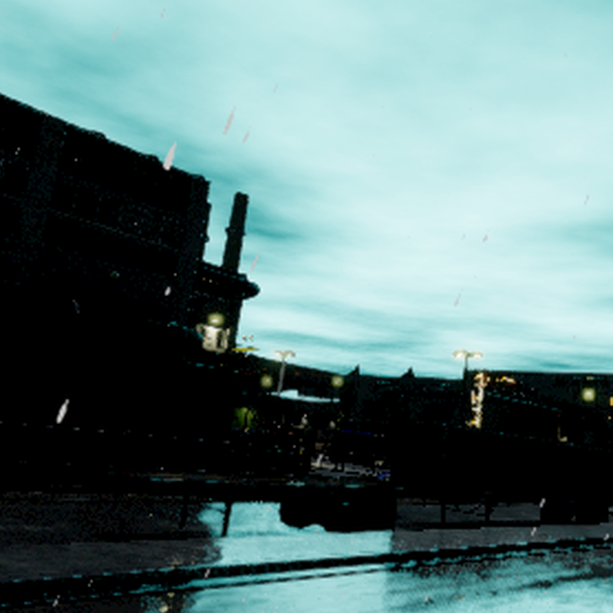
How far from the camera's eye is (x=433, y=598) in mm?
14017

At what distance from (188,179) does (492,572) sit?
25998 mm

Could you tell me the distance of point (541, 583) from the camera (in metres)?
16.8

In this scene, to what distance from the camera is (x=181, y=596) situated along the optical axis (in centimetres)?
1246

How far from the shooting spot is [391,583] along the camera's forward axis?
15.2 meters

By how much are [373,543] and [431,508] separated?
16307 millimetres

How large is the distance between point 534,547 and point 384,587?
966 cm

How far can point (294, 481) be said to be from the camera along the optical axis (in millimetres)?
21893

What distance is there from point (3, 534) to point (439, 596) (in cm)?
1035

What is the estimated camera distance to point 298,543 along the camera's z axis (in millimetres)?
17633

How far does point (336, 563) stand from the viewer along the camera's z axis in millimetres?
15975

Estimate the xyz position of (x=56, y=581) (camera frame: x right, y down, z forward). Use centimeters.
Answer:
(-375, 425, 1168)

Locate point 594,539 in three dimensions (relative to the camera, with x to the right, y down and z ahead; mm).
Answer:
(10690, 8607, 25358)

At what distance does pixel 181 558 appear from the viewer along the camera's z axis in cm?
1431

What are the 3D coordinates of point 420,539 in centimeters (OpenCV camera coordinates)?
(344, 679, 2062)
